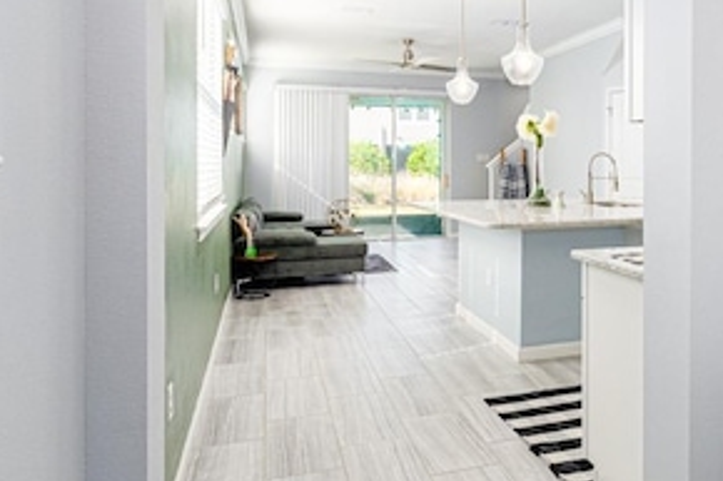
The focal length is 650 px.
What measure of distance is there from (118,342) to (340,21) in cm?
621

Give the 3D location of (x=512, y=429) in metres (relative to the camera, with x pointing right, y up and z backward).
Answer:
(0.70, -0.85, -2.97)

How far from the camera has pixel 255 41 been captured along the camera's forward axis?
856cm

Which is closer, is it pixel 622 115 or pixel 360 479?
pixel 360 479

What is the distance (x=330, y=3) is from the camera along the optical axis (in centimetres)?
637

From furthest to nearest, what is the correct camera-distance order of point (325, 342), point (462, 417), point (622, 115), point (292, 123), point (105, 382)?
point (292, 123), point (622, 115), point (325, 342), point (462, 417), point (105, 382)

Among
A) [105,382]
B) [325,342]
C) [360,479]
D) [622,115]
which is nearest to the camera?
[105,382]

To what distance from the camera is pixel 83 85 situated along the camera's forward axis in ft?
4.49

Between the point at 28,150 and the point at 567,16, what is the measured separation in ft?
20.7

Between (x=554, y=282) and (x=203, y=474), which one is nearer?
(x=203, y=474)

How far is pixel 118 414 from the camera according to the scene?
1.45 m

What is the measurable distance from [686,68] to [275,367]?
3.21 metres

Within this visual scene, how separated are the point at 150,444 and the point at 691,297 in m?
1.23

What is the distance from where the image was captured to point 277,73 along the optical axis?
10044 millimetres

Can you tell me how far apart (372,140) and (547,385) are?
24.1ft

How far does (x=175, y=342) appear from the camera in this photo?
267 centimetres

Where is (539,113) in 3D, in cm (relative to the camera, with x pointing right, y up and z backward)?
(264, 188, -912)

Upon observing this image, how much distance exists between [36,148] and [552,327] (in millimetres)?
3254

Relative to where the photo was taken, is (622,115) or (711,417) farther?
(622,115)

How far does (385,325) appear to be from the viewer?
16.6 ft

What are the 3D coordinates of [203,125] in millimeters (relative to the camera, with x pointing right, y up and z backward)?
(-803, 650, -3832)

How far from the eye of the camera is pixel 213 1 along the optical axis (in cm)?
408

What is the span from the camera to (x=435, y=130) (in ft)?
34.2
